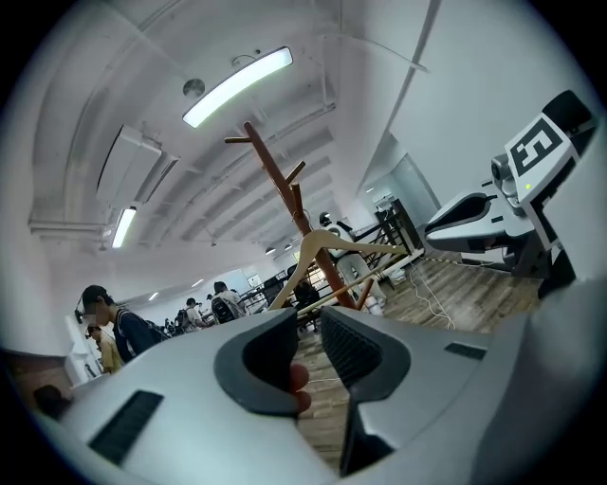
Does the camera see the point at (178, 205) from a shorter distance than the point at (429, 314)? no
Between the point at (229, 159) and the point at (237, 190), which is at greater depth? the point at (237, 190)
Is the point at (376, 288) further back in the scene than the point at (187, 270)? no
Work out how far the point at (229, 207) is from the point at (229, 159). 5.4 feet
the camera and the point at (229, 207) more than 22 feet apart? no
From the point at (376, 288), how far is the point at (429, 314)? 2.7 feet
